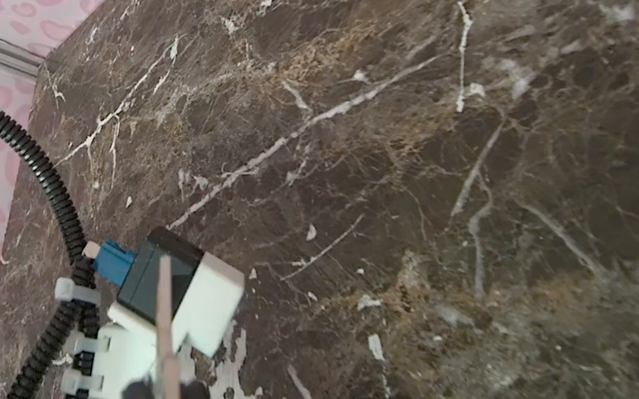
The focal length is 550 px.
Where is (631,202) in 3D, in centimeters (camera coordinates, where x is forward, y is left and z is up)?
(23.9, -10.6, 0.2)

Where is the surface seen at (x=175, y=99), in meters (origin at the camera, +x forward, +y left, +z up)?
(0.474, 0.127, 0.082)

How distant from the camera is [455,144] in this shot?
0.287 meters

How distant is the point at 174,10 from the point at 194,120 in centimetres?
14.0

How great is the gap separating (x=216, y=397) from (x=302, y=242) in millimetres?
110

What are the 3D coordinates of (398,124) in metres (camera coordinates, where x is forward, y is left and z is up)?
(0.310, -0.039, 0.038)

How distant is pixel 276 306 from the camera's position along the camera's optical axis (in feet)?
1.130

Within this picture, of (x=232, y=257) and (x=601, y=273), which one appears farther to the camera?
(x=232, y=257)

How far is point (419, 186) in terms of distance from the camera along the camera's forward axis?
0.297 m

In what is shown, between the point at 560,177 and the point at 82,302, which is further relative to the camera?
the point at 560,177

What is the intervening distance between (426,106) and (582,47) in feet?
0.227

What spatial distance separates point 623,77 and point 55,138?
0.634 m

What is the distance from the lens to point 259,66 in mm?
400

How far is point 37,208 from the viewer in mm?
663

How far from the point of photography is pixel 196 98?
17.73 inches

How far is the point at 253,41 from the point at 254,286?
0.556ft

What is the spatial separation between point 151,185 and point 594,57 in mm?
336

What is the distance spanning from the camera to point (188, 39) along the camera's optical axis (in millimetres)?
480

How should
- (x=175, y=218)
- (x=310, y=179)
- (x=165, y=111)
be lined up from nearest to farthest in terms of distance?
1. (x=310, y=179)
2. (x=175, y=218)
3. (x=165, y=111)

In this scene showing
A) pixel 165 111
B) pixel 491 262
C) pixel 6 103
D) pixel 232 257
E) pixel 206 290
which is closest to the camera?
pixel 206 290

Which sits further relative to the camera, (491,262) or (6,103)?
(6,103)

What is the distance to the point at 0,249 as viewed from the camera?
79.0cm

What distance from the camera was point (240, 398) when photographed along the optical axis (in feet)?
1.146
